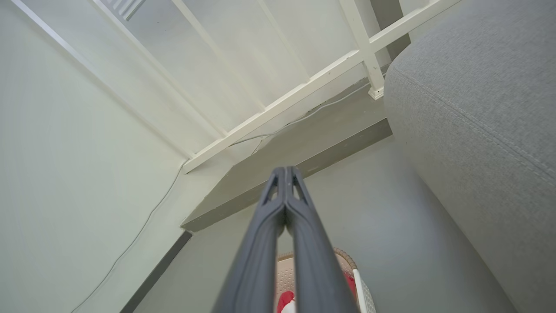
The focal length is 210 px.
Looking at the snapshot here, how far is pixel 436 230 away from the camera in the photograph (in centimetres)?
43.1

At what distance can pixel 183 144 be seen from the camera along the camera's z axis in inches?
36.01

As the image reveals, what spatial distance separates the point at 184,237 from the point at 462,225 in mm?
1010

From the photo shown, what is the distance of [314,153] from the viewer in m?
0.739

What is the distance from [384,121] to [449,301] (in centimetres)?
47.6

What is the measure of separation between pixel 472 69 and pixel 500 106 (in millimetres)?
68

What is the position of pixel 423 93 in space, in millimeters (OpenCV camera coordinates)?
(205, -88, 291)

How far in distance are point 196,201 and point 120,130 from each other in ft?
1.409

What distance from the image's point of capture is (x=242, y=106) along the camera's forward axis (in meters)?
1.017

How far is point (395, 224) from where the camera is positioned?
0.491 m

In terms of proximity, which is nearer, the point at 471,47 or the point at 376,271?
the point at 471,47

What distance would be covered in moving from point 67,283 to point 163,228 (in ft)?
1.174

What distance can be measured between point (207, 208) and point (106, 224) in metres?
0.372

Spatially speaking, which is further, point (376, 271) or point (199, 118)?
point (199, 118)

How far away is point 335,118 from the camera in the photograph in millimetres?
811

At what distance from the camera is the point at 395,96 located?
364mm

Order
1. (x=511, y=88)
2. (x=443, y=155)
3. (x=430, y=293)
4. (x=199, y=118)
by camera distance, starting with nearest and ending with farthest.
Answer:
(x=511, y=88) → (x=443, y=155) → (x=430, y=293) → (x=199, y=118)

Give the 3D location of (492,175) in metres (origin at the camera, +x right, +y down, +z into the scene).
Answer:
(0.206, 0.019, 0.193)

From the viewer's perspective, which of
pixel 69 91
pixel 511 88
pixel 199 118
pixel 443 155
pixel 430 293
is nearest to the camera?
pixel 511 88

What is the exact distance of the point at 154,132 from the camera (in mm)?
849

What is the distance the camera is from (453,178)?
259mm

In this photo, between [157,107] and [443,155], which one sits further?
[157,107]

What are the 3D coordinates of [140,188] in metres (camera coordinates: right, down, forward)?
(-0.552, 0.132, 0.840)
